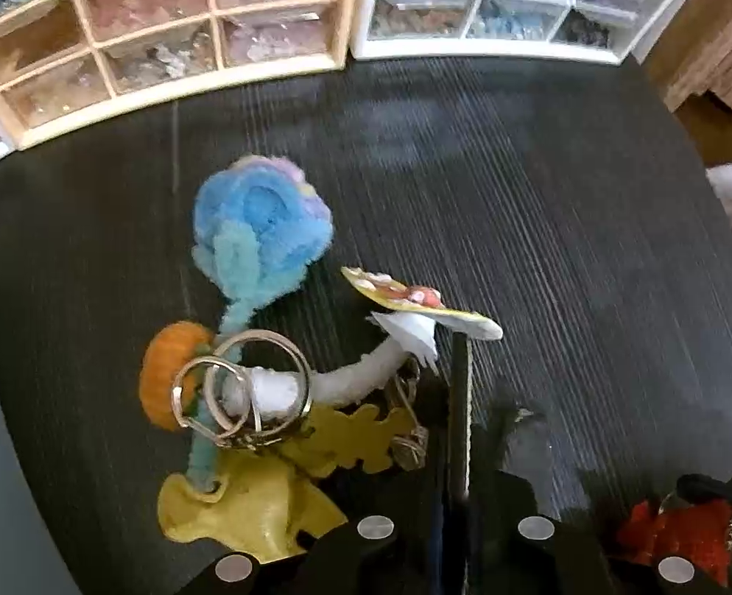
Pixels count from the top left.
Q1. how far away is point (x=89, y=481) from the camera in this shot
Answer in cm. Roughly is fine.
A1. about 14 centimetres

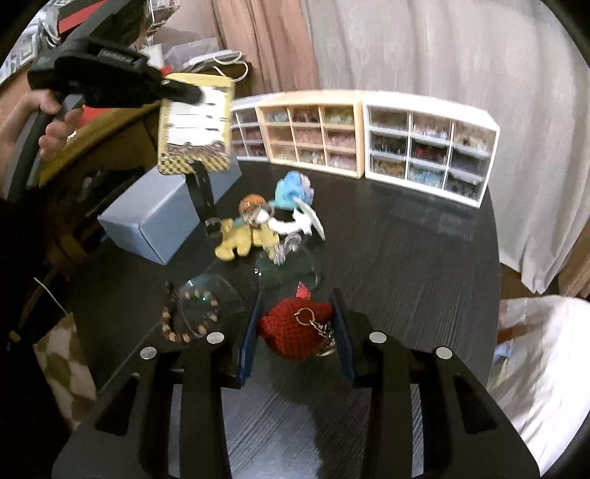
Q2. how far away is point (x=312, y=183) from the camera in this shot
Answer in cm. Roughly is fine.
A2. about 33 centimetres

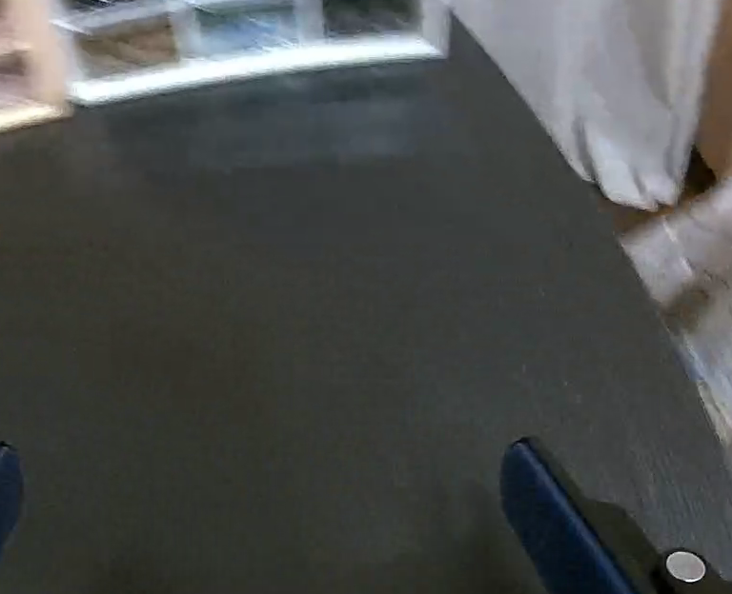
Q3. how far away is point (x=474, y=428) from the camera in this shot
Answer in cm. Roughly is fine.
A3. about 15 centimetres

